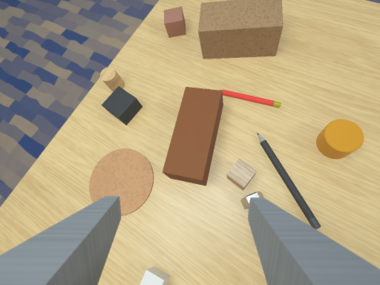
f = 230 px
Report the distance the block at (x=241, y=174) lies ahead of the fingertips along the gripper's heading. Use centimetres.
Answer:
approximately 14.8 centimetres
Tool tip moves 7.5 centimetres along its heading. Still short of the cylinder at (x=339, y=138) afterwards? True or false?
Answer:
true
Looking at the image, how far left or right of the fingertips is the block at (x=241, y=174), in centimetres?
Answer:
6.9 centimetres right
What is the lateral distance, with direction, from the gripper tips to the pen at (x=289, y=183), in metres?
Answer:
0.131 metres right
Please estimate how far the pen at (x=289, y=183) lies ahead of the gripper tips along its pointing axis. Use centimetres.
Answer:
approximately 14.6 centimetres
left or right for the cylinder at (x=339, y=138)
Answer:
right
